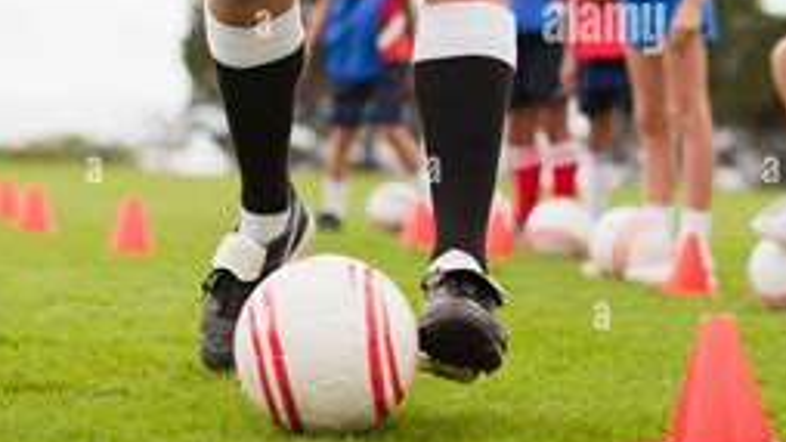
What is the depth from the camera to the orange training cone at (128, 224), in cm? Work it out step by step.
Edges: (130, 194), (130, 254)
True span parallel to the image plane ≈ 31.7 cm
Span in pixels = 254 − 194 = 60 px
Focal length ≈ 1650 px
Depth = focal length × true span ÷ span in pixels = 1650 × 31.7 ÷ 60 = 871.8 cm
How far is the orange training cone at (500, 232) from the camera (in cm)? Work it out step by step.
Edges: (500, 207), (498, 259)
True span parallel to the image plane ≈ 29.0 cm
Span in pixels = √((500 − 498)² + (259 − 207)²) = 52 px
Depth = focal length × true span ÷ span in pixels = 1650 × 29.0 ÷ 52 = 920.2 cm
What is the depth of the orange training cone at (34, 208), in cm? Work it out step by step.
Edges: (34, 182), (34, 233)
True span parallel to the image plane ≈ 30.9 cm
Span in pixels = 233 − 182 = 51 px
Depth = focal length × true span ÷ span in pixels = 1650 × 30.9 ÷ 51 = 999.7 cm
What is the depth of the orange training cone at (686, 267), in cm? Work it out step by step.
Edges: (690, 232), (690, 295)
True span parallel to the image plane ≈ 27.7 cm
Span in pixels = 295 − 232 = 63 px
Depth = focal length × true span ÷ span in pixels = 1650 × 27.7 ÷ 63 = 725.5 cm
